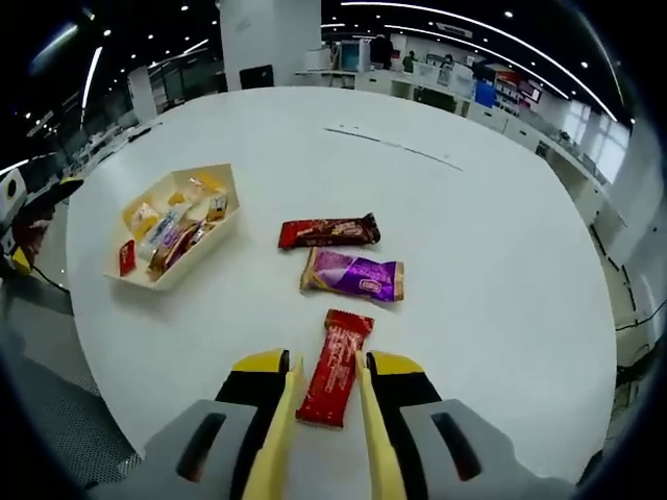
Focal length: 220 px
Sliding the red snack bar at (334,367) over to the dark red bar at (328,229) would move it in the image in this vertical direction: up.
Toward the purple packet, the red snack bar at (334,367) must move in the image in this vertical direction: up.
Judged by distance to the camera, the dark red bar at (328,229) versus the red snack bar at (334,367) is farther.
